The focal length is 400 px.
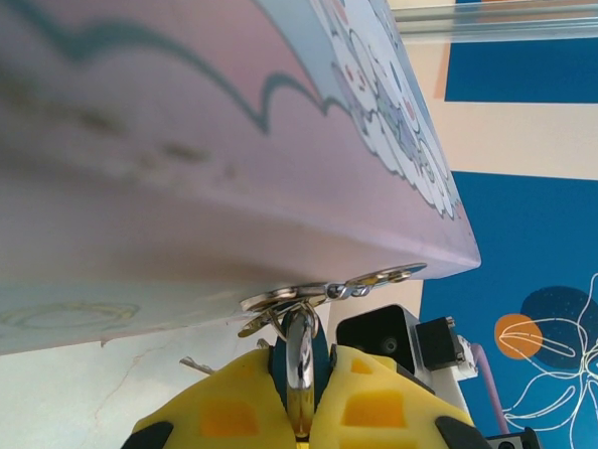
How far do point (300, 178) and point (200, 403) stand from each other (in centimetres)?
4.3

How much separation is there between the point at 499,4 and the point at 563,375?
0.531 metres

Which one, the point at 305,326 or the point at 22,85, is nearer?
the point at 22,85

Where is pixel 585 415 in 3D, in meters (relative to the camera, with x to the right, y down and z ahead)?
(0.369, 0.246, 0.505)

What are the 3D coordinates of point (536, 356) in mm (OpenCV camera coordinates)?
(321, 179, 531)

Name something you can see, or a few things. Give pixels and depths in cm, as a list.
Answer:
- tin [176,118]: 4.7 cm
- metal hasp [327,288]: 10.2 cm
- padlock [298,334]: 7.7 cm

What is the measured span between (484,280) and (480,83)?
0.301 meters

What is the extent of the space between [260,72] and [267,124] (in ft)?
0.033

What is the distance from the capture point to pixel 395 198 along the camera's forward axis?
107 millimetres

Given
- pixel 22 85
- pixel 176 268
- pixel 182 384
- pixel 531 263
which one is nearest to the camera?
pixel 22 85

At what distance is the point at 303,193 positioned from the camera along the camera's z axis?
6.6 centimetres

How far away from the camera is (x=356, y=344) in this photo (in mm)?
209

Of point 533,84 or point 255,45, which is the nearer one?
point 255,45

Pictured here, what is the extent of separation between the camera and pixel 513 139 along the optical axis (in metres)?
0.580

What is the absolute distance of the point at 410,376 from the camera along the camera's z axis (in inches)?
7.21

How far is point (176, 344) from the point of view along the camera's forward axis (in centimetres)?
22.3

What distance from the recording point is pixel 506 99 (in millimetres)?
591

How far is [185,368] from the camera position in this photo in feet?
0.765
